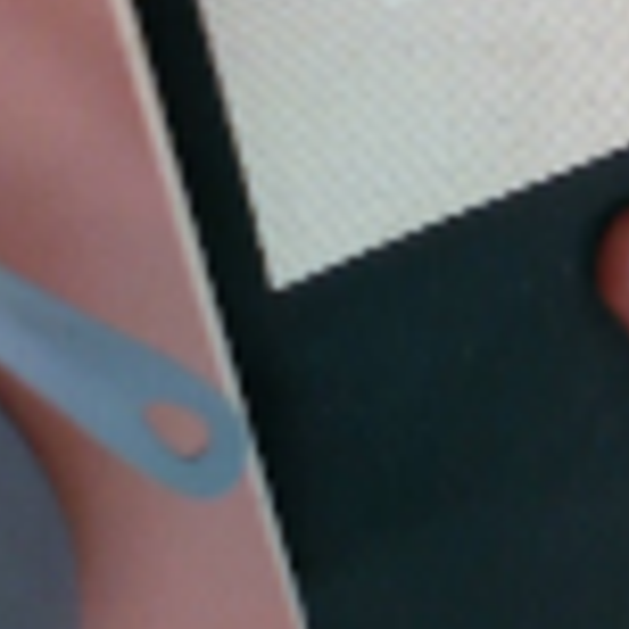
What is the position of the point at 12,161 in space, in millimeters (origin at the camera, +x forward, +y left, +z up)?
(208, 61, 23)

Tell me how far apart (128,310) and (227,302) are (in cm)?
3.9

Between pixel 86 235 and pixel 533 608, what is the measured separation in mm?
154

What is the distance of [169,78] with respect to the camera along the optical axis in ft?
0.754

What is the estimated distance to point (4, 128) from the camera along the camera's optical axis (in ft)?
0.675

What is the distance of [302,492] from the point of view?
27.7 centimetres

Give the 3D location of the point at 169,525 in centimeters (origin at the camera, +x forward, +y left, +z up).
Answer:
(23.9, 3.4, -3.8)

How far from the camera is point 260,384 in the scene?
0.265 metres

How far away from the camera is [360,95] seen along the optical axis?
22.2 cm

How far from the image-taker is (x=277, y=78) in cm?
22.0

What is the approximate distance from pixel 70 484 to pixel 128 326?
0.112 feet

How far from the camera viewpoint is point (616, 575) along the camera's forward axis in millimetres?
282

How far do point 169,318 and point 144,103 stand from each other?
0.036 meters

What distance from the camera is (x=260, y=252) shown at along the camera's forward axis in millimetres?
249

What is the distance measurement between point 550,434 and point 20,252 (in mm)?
139

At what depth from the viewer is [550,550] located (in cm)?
28.0

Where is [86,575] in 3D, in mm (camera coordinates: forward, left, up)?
(243, 55, -47)
